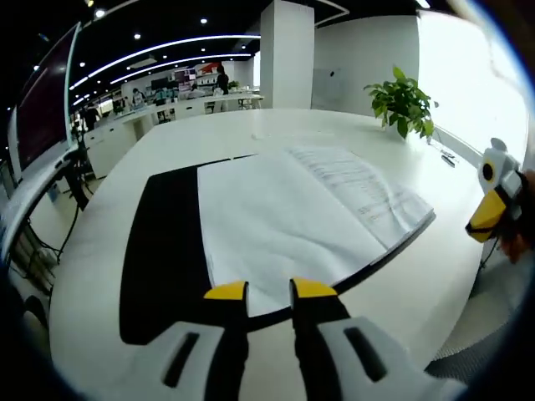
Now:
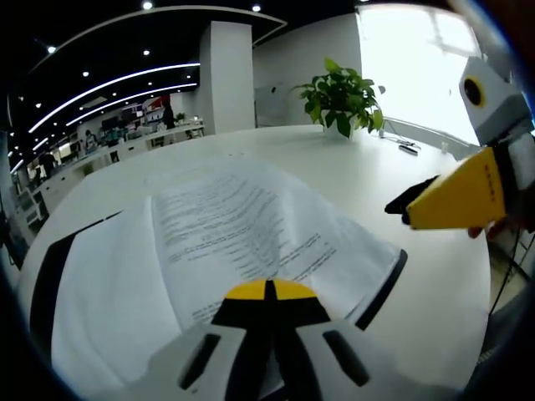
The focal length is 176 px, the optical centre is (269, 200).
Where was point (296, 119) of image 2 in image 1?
[350, 106]
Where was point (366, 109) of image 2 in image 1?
[421, 119]
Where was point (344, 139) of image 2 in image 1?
[400, 139]
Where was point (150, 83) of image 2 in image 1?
[203, 50]
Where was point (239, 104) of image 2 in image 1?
[298, 82]
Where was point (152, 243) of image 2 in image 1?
[311, 176]
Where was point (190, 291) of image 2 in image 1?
[353, 200]
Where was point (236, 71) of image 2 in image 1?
[297, 50]
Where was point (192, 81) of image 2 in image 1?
[246, 51]
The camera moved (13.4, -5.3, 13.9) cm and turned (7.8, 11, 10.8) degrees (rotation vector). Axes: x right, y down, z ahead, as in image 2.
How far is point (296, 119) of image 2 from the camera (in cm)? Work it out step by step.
Same point in image 1: (350, 106)
Lens distortion: too large to triangulate
Depth ~ 278.2 cm
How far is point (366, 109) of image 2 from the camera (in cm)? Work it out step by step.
Same point in image 1: (421, 119)
Lens distortion: too large to triangulate
Depth ~ 59.3 cm
